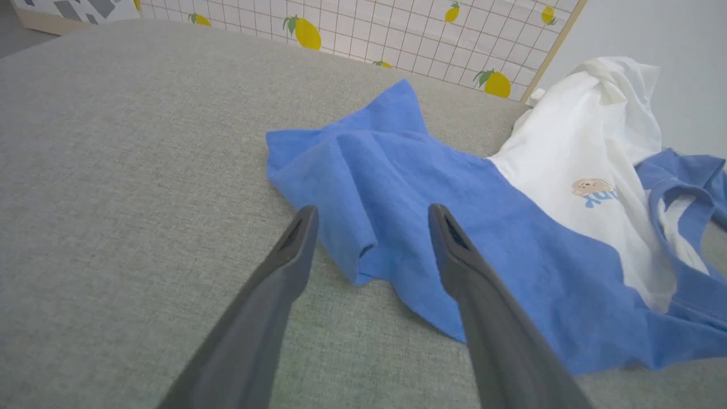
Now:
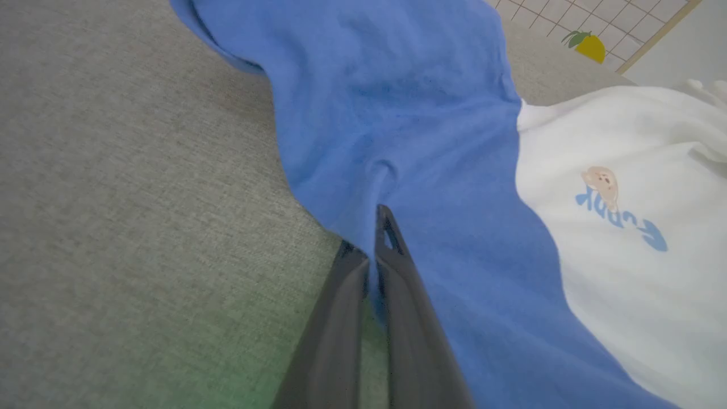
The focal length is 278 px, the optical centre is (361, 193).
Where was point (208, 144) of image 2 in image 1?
[181, 183]
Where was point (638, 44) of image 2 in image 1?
[533, 72]
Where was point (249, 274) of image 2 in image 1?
[216, 257]
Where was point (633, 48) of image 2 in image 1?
[530, 76]
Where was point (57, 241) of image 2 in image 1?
[79, 255]
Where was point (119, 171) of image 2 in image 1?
[119, 207]
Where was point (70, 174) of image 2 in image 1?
[84, 213]
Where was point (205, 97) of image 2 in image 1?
[176, 154]
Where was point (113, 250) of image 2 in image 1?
[120, 255]
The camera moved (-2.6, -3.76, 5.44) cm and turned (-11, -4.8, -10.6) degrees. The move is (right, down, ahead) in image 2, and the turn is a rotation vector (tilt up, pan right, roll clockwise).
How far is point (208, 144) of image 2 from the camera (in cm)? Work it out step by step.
Same point in image 1: (181, 183)
Lens distortion: small
Corrected for the turn = (181, 183) rotated by (11, 4.8, 10.6) degrees = (216, 100)
Parallax in y = 100 - 144 = -44 px
Pixels from centre = 100 - 193 = -93 px
Depth = (focal length × move down - pixels from centre × move ahead) / parallax = (278 × (-3.76) - (-93) × 5.44) / (-44) = (-1045.28 - (-505.92)) / (-44) = -539.36 / (-44) = 12.3 cm
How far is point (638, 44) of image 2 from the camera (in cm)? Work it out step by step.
Same point in image 1: (533, 72)
Lens distortion: too large to triangulate
Depth ≈ 61.8 cm
